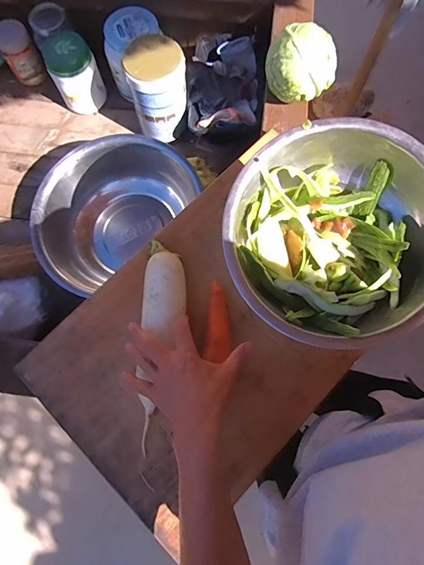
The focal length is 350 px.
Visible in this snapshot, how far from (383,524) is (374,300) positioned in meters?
0.243

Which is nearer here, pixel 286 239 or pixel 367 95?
pixel 286 239

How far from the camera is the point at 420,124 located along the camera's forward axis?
1.669 meters

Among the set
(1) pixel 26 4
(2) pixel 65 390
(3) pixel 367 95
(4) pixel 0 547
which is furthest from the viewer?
(4) pixel 0 547

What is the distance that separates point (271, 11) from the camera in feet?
2.385

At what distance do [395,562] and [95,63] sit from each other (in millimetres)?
968

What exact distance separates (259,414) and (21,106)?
915 millimetres

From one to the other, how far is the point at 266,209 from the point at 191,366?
21.7 cm

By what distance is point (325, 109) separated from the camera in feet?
3.501

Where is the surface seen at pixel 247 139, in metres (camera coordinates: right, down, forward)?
(0.079, -0.323, 0.796)

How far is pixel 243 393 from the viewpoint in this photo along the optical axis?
1.636 feet

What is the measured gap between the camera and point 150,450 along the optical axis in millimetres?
486

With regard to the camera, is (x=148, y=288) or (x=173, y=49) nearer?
(x=148, y=288)

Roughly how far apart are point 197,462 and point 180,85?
71.1cm

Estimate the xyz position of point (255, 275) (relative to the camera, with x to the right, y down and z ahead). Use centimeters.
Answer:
(5.2, -0.9, 42.7)

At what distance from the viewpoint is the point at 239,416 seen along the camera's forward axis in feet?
1.593

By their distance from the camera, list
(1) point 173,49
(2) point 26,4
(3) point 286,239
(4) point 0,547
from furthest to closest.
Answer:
(4) point 0,547 → (2) point 26,4 → (1) point 173,49 → (3) point 286,239

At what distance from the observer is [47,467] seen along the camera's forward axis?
1131mm

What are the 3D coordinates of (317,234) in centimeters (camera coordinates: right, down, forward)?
(13.3, -6.1, 44.8)

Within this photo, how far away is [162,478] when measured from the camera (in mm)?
478

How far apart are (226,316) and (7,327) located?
44.5cm

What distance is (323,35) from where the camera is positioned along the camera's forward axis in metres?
0.561

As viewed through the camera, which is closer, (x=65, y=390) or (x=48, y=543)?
(x=65, y=390)
